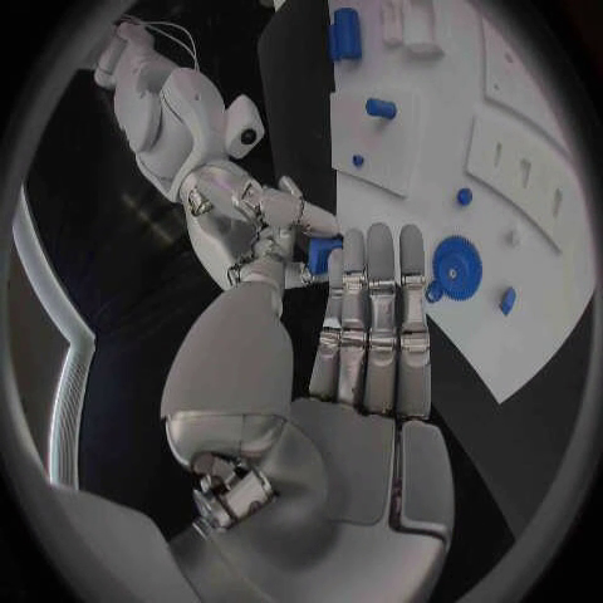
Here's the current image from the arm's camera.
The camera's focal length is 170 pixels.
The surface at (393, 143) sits 14.7cm from the camera.
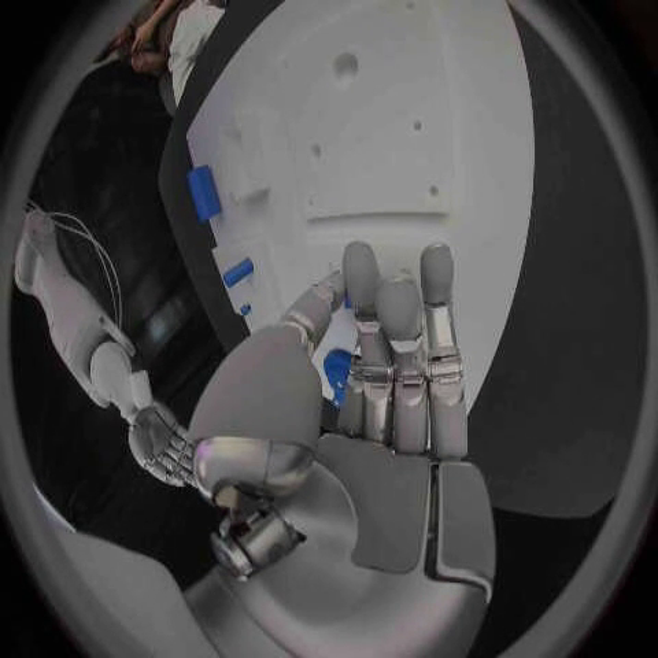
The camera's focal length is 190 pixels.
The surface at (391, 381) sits 9.8cm from the camera.
